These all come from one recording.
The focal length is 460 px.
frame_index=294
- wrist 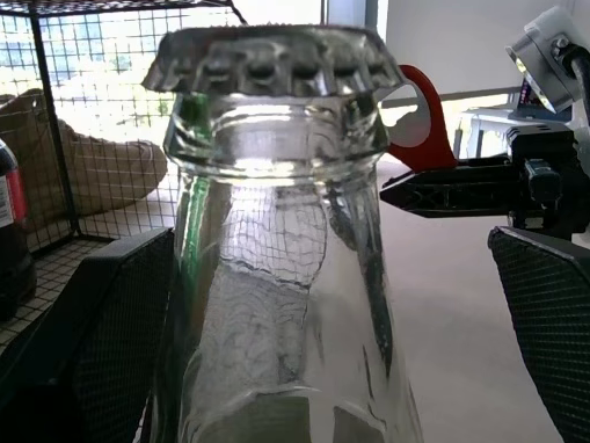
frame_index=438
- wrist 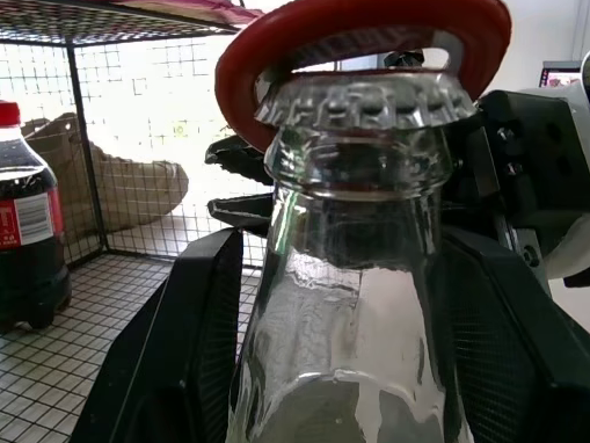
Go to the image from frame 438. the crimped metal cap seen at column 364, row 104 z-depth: 6.9cm
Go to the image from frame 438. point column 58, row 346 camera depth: 30.7cm
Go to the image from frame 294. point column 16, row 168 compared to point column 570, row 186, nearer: point column 570, row 186
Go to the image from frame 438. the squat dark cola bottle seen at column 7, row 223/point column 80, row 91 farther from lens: point column 80, row 91
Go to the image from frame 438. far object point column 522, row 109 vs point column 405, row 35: point column 522, row 109
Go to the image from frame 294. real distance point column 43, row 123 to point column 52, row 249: 11.6cm
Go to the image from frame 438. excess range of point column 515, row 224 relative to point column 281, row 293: 5.1cm
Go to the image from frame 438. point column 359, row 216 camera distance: 7.7cm
